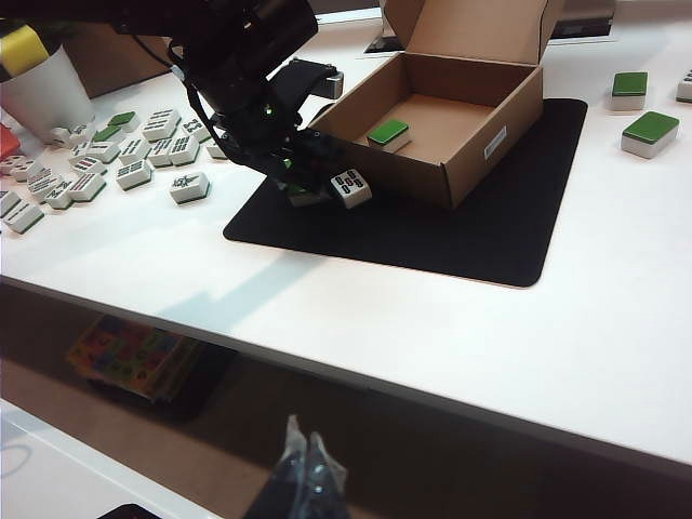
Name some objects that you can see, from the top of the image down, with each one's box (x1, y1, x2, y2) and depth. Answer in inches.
- cardboard box: [311, 0, 563, 209], 23.7 in
- white bucket: [0, 46, 94, 144], 34.6 in
- black mat: [224, 99, 587, 287], 18.5 in
- colorful puzzle box: [67, 316, 202, 402], 50.9 in

